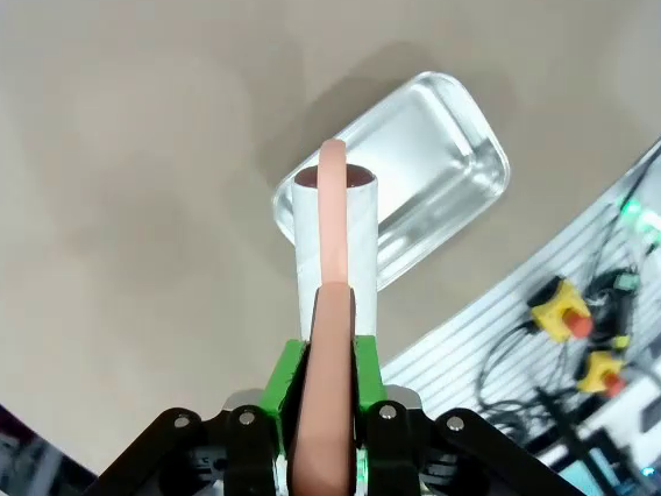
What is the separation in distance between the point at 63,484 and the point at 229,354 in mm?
1451

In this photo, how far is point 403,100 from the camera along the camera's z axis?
14.15 inches

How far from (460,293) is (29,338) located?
1.690 feet

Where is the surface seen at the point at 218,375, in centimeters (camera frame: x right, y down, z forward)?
(-12.9, 14.7, 46.0)

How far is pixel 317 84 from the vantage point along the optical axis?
0.348 meters

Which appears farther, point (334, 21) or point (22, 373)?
point (22, 373)

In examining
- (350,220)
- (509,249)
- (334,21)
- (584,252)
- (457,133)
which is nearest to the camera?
(350,220)

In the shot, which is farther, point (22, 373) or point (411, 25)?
point (22, 373)

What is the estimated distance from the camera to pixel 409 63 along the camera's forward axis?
0.348 meters

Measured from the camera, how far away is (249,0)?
31.2cm

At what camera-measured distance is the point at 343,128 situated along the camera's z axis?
0.365m

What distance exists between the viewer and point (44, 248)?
0.376 meters

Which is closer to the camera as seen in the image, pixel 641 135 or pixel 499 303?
pixel 641 135

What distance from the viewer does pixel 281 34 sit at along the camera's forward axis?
1.073 feet

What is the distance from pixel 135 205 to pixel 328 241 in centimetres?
27.2

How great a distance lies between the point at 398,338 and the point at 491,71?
29.9 cm

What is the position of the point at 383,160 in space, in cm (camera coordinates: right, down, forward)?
(4.9, -8.1, 38.1)

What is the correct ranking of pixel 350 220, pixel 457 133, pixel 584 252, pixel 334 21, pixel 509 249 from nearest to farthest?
pixel 350 220 < pixel 334 21 < pixel 457 133 < pixel 509 249 < pixel 584 252

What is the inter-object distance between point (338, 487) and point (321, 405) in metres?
0.026

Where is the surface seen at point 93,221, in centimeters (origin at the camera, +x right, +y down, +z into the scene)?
(-23.4, -2.6, 37.2)

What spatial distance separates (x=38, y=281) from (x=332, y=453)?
43.2 cm

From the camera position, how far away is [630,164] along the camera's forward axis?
16.16 inches

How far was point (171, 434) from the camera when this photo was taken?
3.78 inches
